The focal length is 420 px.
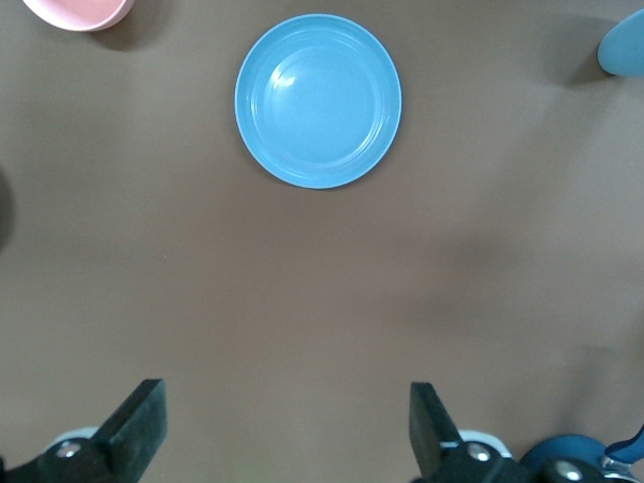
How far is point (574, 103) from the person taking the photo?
1.681 feet

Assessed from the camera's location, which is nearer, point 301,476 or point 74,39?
point 74,39

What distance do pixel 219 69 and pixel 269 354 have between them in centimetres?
39.3

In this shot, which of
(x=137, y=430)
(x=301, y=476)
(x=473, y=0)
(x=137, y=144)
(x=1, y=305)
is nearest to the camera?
(x=137, y=430)

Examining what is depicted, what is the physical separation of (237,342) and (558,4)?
1.956ft

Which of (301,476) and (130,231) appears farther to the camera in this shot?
(301,476)

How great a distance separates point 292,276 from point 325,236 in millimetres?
73

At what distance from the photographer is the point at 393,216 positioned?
21.72 inches

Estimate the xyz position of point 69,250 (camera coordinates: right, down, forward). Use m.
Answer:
(-0.351, 0.013, 0.570)

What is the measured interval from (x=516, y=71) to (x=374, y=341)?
399 millimetres

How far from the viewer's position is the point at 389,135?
514 millimetres

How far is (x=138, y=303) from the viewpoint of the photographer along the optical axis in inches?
23.17

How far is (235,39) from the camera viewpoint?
500mm

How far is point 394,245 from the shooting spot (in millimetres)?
561

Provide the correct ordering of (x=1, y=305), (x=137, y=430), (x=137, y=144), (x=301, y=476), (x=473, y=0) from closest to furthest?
1. (x=137, y=430)
2. (x=473, y=0)
3. (x=137, y=144)
4. (x=1, y=305)
5. (x=301, y=476)

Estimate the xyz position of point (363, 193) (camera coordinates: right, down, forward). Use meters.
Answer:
(0.054, -0.062, 0.545)

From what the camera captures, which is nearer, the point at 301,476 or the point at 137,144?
the point at 137,144

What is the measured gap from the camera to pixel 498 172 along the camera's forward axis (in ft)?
1.755

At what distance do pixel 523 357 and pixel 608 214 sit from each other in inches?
9.02

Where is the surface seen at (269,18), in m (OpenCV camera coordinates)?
(-0.062, -0.267, 0.494)

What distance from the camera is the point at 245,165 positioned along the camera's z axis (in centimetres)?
53.8

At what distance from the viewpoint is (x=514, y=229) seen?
55.3cm

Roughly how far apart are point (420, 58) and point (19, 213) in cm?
56.5
